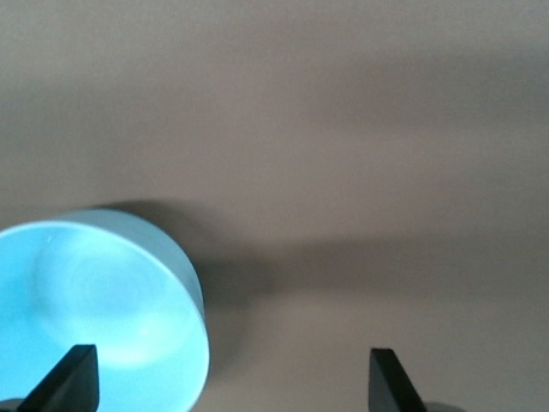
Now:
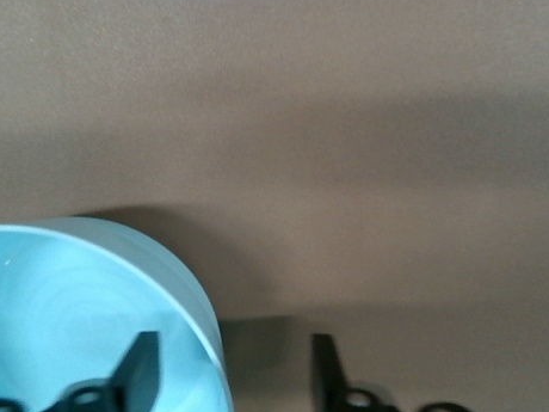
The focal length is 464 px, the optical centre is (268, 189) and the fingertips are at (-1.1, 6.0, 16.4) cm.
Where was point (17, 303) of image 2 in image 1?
[55, 269]
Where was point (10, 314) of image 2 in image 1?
[50, 276]
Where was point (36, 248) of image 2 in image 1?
[66, 232]
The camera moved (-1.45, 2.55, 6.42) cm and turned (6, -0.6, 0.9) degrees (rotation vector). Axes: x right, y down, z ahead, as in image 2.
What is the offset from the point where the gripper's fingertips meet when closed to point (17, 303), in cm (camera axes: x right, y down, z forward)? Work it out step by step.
Match in image 1: (55, 269)
Lens distortion: small
With the camera's turn undone = (55, 269) rotated by (-6, 0.6, -0.9) degrees = (57, 323)
Disparity in x = 57 − 17 = 40 px
Pixels from centre = 57 − 268 = -211 px
Depth = (focal length × move right − pixels from centre × move ahead) / disparity = (464 × (-1.45) − (-211) × 6.42) / 40 = (-672.8 − (-1354.62)) / 40 = 681.82 / 40 = 17.0 cm
Right of the camera = (x − centre x) × depth / focal length = (17 − 268) × 17.0 / 464 = -9.2 cm
Down from the camera = (y − centre y) × depth / focal length = (303 − 189) × 17.0 / 464 = 4.2 cm
Offset = (right, down, depth) − fingertips = (-9.2, 4.2, 17.0) − (-1.1, 6.0, 16.4) = (-8.1, -1.8, 0.6) cm
Would closing now pinch that exact spot? no
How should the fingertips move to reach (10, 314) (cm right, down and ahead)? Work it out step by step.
Match in image 1: (50, 276)
Lens distortion: small
With the camera's turn undone = (50, 276) rotated by (-6, 0.6, -0.9) degrees = (52, 330)
Disparity in x = 52 − 10 = 42 px
Pixels from centre = 52 − 268 = -216 px
Depth = (focal length × move right − pixels from centre × move ahead) / disparity = (464 × (-1.45) − (-216) × 6.42) / 42 = (-672.8 − (-1386.72)) / 42 = 713.92 / 42 = 17.0 cm
Right of the camera = (x − centre x) × depth / focal length = (10 − 268) × 17.0 / 464 = -9.5 cm
Down from the camera = (y − centre y) × depth / focal length = (314 − 189) × 17.0 / 464 = 4.6 cm
Offset = (right, down, depth) − fingertips = (-9.5, 4.6, 17.0) − (-1.1, 6.0, 16.4) = (-8.4, -1.4, 0.6) cm
Would closing now pinch that exact spot? no
